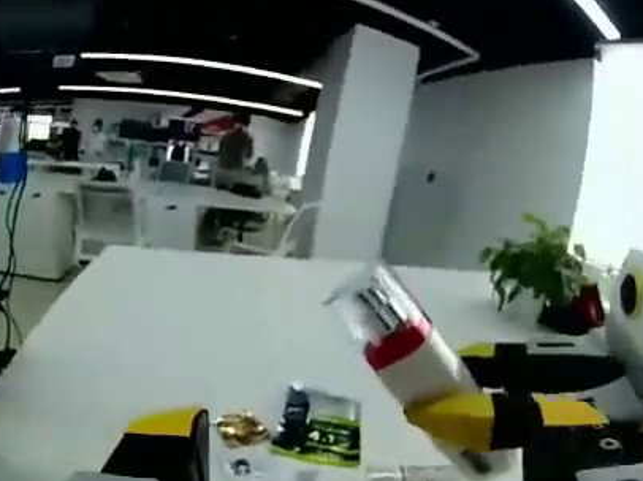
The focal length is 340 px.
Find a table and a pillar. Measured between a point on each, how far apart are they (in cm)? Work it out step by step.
Table: at (151, 329), depth ~ 55.4 cm
Pillar: at (357, 147), depth ~ 299.2 cm
Difference in the image plane ~ 115.5 cm
Depth difference = 299.2 - 55.4 = 243.8 cm
Total distance = sqrt(difference in the image plane**2 + depth difference**2) = sqrt(115.5**2 + 243.8**2) = 269.8 cm
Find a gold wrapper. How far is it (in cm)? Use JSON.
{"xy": [236, 426], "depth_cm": 38.8}
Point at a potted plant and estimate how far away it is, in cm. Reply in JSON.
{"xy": [540, 266], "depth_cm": 94.8}
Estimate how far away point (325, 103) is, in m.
3.06
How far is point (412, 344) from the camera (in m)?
0.17
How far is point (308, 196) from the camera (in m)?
3.20
